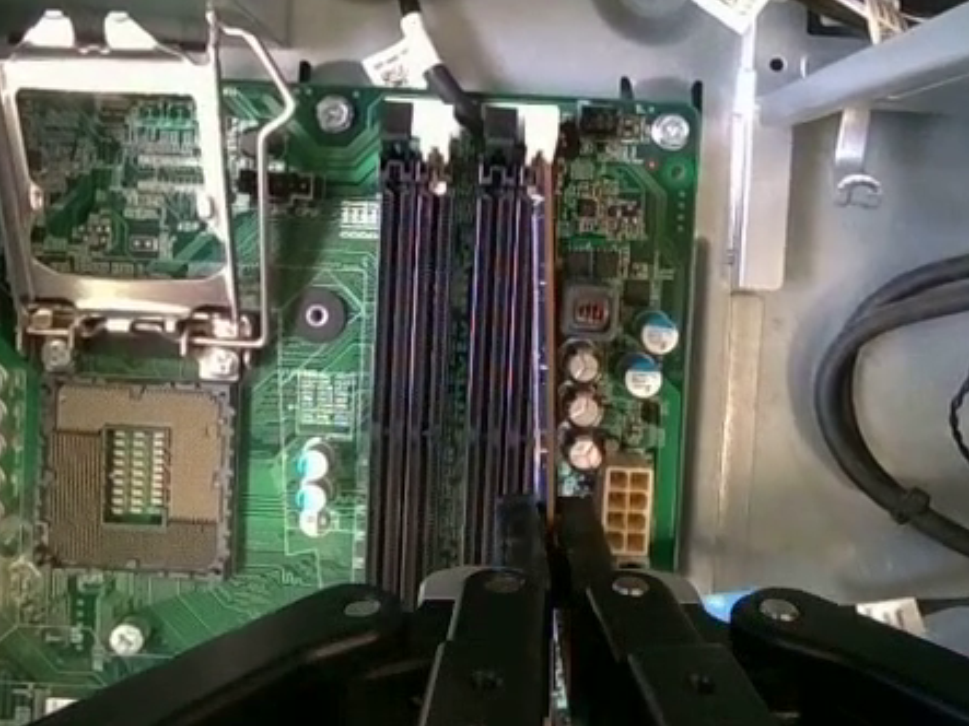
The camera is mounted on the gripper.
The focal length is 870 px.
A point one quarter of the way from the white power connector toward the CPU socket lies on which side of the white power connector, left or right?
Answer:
left
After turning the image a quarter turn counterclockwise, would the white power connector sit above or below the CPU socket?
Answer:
above
